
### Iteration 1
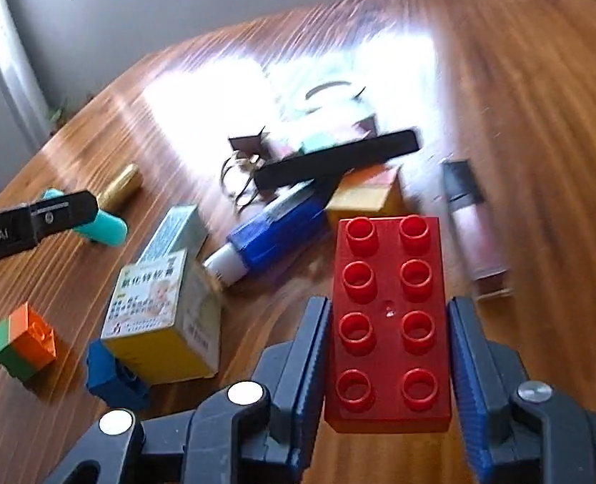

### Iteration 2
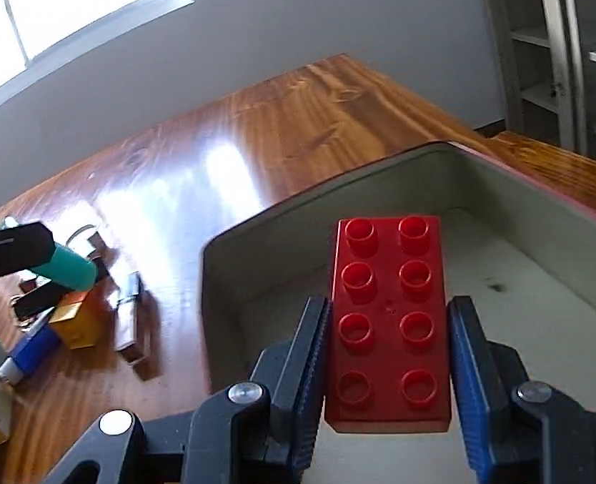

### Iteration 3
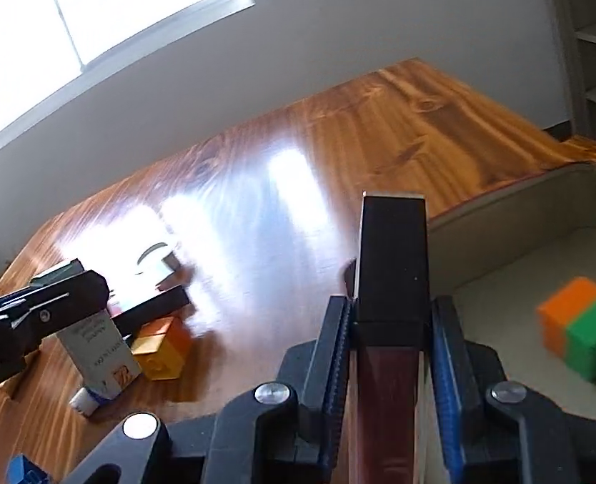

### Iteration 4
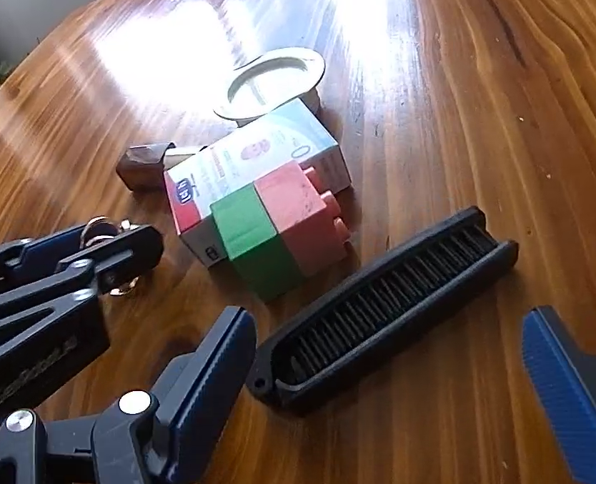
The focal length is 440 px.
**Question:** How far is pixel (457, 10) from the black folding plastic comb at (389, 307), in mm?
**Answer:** Just about 237 mm.

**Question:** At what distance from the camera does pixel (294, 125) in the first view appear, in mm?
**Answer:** Its depth is about 334 mm.

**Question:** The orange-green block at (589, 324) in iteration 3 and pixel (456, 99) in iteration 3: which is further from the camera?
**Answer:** pixel (456, 99) in iteration 3

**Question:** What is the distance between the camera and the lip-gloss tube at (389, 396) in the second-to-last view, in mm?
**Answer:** I'd estimate 104 mm.

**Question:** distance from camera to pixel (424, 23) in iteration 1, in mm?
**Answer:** Roughly 516 mm from the viewpoint.

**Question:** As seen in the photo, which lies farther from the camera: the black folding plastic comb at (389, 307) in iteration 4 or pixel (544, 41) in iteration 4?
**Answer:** That would be pixel (544, 41) in iteration 4.

